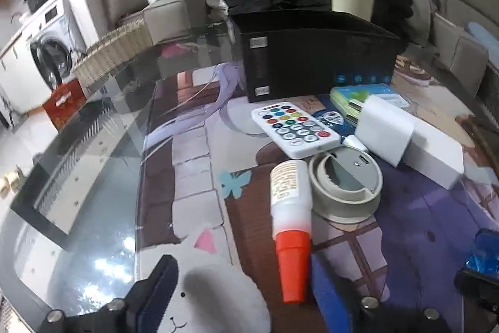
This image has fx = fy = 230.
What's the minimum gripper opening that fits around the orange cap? 1.4 centimeters.
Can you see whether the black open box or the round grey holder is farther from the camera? The black open box.
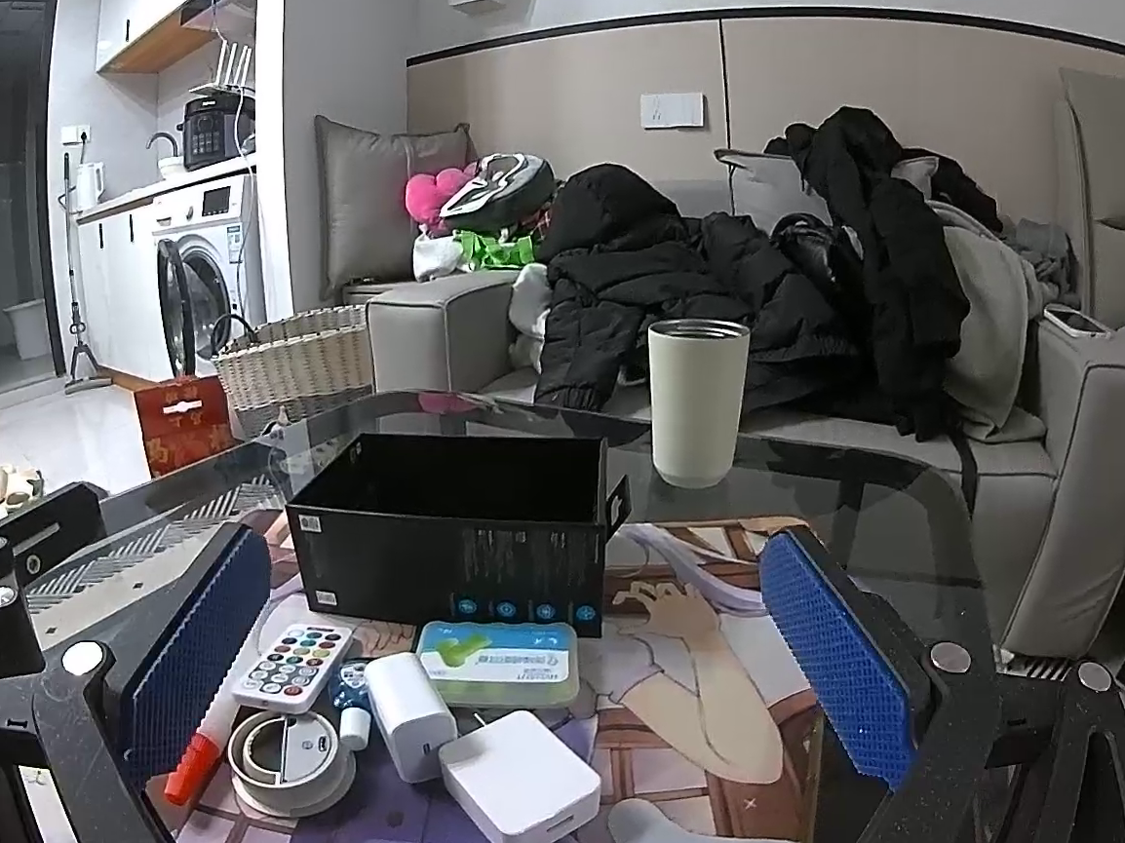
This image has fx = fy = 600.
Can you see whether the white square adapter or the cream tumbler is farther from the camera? The cream tumbler.
